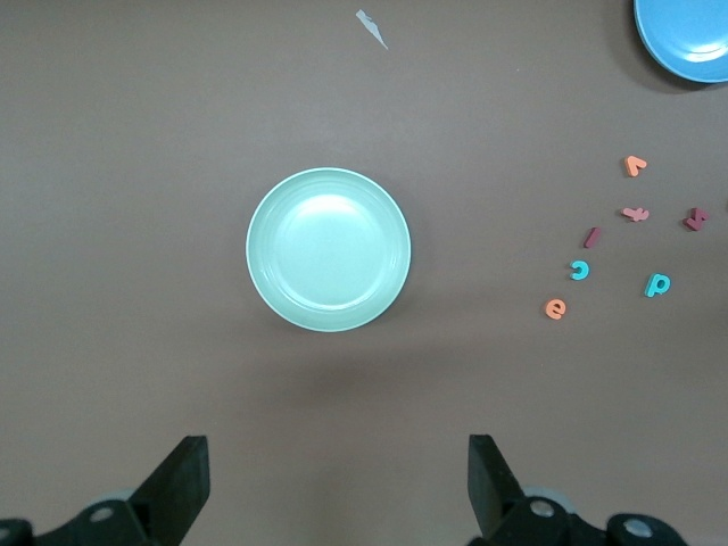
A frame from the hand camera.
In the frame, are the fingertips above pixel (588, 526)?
Yes.
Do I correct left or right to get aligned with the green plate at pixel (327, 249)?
Left.
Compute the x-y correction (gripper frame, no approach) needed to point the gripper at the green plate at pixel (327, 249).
The gripper should go 4.1 cm left and 6.3 cm up.
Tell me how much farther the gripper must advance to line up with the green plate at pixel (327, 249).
Around 39.1 cm to go.
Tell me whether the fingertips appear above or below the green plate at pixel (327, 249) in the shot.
The fingertips appear below the green plate at pixel (327, 249) in the shot.
